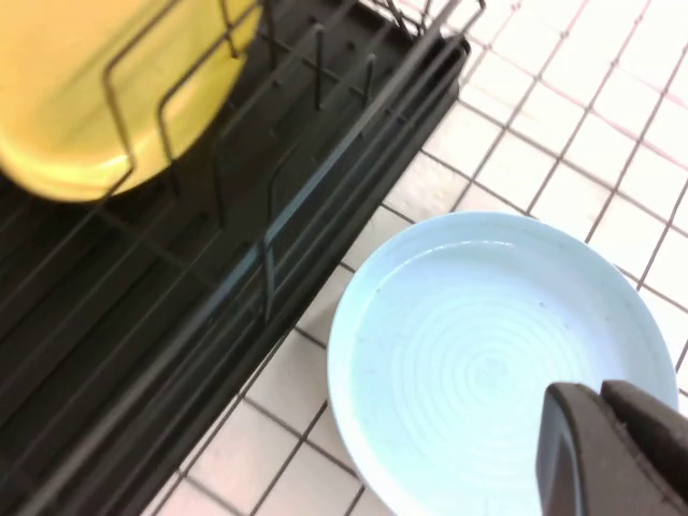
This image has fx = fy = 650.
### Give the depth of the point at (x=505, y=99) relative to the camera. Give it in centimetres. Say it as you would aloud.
forty-seven centimetres

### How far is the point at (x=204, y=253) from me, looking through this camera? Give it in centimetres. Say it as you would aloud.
thirty-seven centimetres

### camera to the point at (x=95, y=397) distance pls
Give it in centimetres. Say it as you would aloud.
thirty-three centimetres

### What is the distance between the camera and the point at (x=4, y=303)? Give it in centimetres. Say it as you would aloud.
thirty-five centimetres

